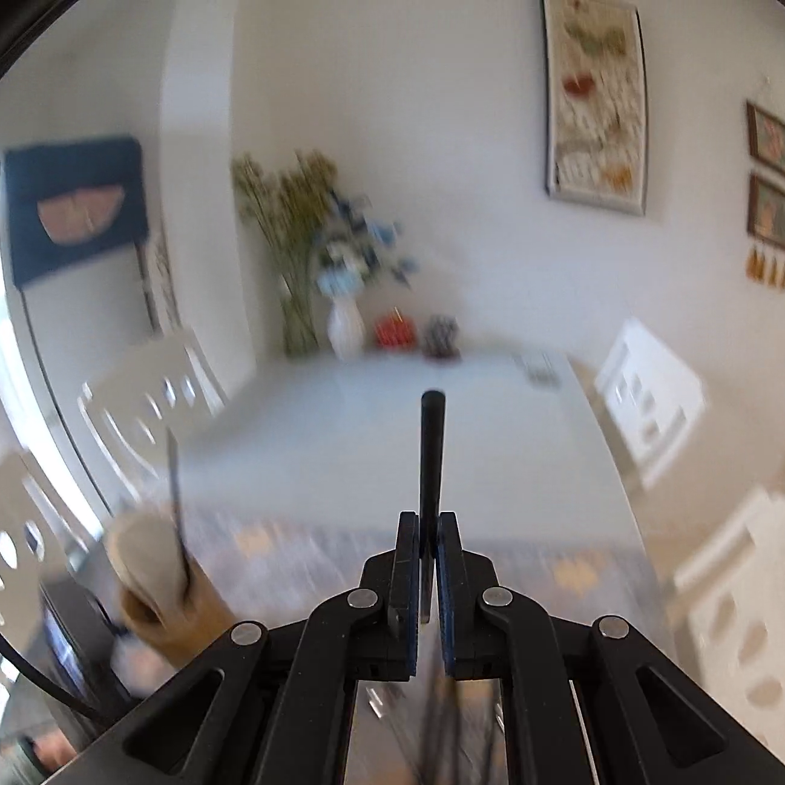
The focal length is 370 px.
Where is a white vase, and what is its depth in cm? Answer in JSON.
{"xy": [347, 328], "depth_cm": 88.1}
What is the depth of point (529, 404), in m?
0.723
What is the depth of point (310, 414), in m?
0.699
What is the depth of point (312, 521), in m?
0.465
